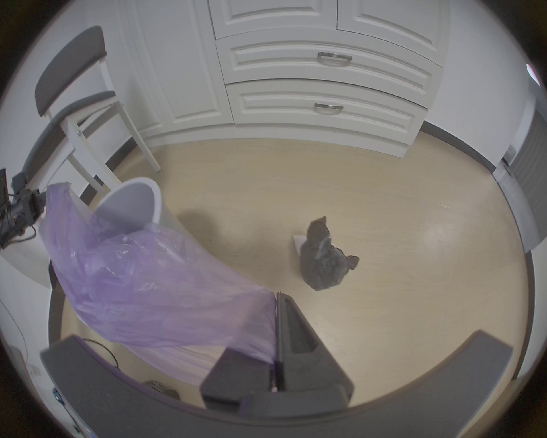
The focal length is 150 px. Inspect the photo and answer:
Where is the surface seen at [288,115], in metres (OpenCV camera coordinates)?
(0.061, -0.419, 0.523)

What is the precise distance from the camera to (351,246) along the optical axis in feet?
1.143

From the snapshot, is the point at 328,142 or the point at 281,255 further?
the point at 328,142

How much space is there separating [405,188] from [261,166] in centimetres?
55.9

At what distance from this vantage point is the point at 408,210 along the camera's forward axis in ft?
1.273

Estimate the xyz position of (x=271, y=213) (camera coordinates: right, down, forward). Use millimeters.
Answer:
(-7, -17, 419)

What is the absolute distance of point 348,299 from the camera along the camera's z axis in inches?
11.14

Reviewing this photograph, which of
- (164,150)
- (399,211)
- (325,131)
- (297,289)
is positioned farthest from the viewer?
(164,150)

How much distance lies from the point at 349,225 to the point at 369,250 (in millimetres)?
85

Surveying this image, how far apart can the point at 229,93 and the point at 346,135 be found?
0.512 meters

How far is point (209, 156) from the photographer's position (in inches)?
23.96

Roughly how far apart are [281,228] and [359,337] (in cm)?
32.1

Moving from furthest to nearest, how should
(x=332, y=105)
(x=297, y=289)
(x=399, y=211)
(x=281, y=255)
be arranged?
(x=332, y=105)
(x=399, y=211)
(x=281, y=255)
(x=297, y=289)

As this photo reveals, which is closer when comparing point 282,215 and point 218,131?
point 282,215

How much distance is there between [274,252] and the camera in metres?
0.358

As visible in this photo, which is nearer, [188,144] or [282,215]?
[282,215]

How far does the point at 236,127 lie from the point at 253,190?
1.274 ft

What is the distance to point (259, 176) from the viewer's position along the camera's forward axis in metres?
0.506

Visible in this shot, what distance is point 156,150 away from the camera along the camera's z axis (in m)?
0.741

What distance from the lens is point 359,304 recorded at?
0.896ft

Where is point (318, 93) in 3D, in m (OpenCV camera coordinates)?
(0.160, -0.450, 0.420)

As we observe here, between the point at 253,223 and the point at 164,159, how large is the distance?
26.88 inches

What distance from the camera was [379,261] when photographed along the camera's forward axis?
1.047 ft
